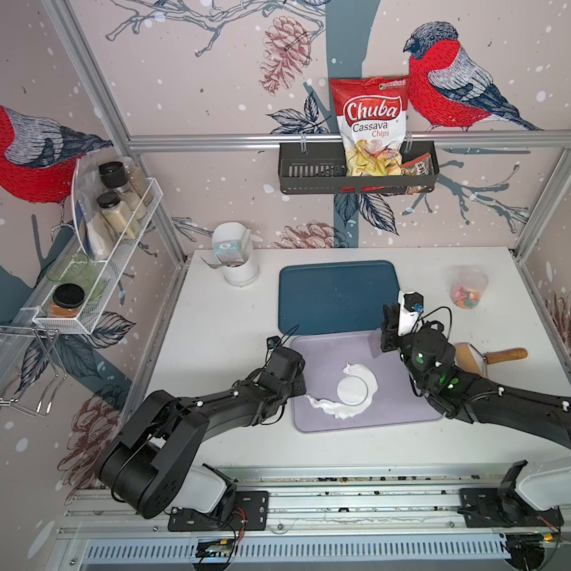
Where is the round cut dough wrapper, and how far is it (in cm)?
(352, 390), 91.1 cm
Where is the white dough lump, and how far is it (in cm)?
(342, 410), 86.8 cm
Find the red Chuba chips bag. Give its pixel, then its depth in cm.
(371, 112), 80.5 cm
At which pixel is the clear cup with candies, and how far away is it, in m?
(468, 285), 1.038 m
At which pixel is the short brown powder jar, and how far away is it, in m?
(67, 298), 0.603 m
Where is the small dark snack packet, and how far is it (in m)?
(422, 165), 0.872 m
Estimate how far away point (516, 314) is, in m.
1.076
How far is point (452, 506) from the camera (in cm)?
75.8
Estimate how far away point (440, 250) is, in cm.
123.9
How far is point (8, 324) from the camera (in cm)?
61.5
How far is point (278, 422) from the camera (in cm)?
78.3
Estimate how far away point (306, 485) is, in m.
0.789
